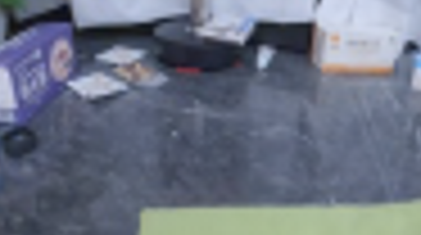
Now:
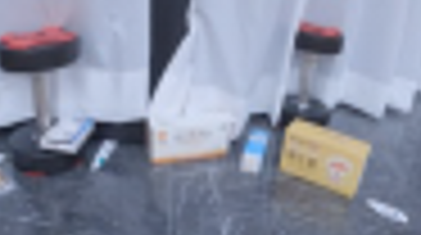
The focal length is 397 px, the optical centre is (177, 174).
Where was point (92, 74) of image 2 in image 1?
out of view
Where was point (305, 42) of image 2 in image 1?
out of view
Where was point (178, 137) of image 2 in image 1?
[351, 43]
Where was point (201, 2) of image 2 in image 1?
out of view
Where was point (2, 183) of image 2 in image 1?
[149, 75]
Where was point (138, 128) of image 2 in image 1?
[304, 31]
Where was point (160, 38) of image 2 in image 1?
out of view
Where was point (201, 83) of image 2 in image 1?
out of view
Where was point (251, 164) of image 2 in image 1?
out of view
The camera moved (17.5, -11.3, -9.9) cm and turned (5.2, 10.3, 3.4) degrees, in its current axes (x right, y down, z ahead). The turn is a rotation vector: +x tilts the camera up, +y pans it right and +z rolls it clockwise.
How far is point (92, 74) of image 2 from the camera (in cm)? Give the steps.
Same point in image 1: out of view, so can't triangulate
Depth ≈ 78.7 cm
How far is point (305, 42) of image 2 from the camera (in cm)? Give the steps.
Same point in image 1: out of view, so can't triangulate
Depth ≈ 86.5 cm
